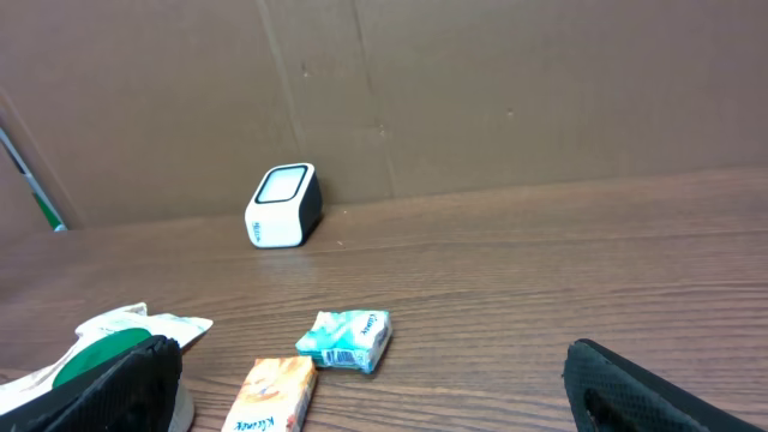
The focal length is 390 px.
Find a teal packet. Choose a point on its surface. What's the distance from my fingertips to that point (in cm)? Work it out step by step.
Where the fingertips would meet: pixel (379, 357), depth ≈ 9.5 cm
Teal packet: pixel (345, 341), depth ≈ 32.4 cm
Forward = object depth - fingertip depth = 32.4 - 9.5 = 22.9 cm
Right of the fingertips ≈ -2.9 cm
Down from the fingertips ≈ 7.1 cm
Straight-line distance = sqrt(forward^2 + right^2 + down^2) = sqrt(22.9^2 + (-2.9)^2 + 7.1^2) = 24.2 cm
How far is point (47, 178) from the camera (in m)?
0.852
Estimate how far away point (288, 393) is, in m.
0.292
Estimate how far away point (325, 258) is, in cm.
51.9
